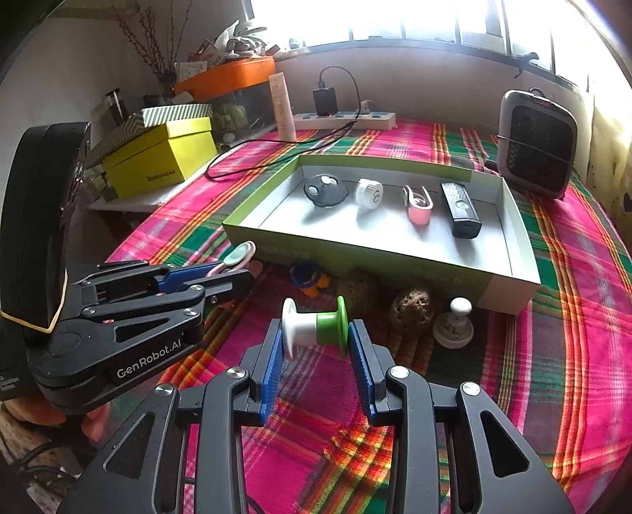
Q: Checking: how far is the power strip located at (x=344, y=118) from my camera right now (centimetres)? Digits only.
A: 43.9
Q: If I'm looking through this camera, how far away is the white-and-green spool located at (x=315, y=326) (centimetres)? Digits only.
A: 11.5
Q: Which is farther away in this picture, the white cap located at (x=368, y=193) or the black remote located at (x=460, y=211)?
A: white cap
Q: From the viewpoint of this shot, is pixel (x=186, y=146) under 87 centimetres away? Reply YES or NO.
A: YES
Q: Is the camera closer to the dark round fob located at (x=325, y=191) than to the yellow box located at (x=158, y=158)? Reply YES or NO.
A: YES
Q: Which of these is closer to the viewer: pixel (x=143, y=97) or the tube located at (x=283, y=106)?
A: tube located at (x=283, y=106)
